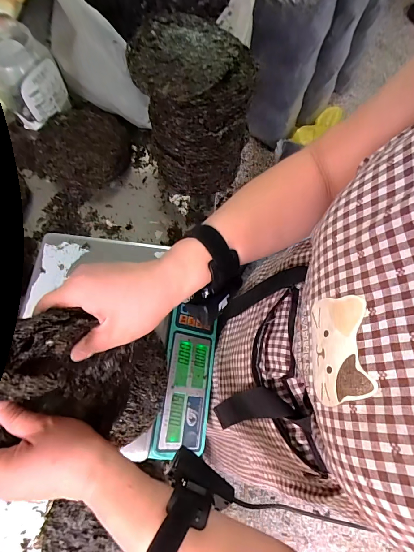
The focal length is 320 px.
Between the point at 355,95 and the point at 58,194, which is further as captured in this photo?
the point at 355,95

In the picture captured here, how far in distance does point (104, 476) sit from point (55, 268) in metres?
0.349

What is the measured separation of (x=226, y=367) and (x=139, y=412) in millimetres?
138

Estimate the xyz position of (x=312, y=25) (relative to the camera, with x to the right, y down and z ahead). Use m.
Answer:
(0.327, -0.777, 0.991)

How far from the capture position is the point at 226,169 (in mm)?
742

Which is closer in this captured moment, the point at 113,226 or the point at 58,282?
the point at 58,282

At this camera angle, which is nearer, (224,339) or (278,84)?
(224,339)

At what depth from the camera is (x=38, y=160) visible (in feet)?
2.480

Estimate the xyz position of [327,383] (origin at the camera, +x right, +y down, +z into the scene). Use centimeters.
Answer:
(7.6, 6.8, 20.1)

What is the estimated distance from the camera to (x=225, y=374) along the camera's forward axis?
444 mm

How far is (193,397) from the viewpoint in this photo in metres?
0.525

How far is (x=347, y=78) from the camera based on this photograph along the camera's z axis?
1667mm

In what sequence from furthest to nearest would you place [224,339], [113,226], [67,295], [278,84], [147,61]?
1. [278,84]
2. [113,226]
3. [147,61]
4. [224,339]
5. [67,295]

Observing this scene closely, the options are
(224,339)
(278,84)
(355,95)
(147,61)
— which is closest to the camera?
(224,339)

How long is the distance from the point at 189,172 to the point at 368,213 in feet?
1.887

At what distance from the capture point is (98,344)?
11.44 inches

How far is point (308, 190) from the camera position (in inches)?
13.24

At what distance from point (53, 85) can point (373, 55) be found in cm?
199.6

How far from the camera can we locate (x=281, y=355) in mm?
337

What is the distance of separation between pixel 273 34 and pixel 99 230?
82.7 centimetres

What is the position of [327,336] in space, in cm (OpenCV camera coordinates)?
(7.8, 3.9, 20.6)

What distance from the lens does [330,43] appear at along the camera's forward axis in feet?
3.854

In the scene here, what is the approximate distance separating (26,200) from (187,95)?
1.595ft
